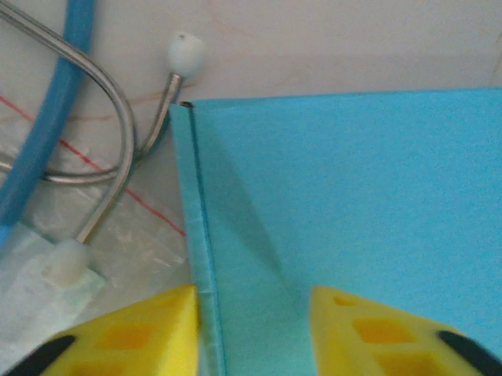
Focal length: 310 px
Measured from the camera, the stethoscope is 0.11 meters away.
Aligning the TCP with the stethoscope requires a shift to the left.
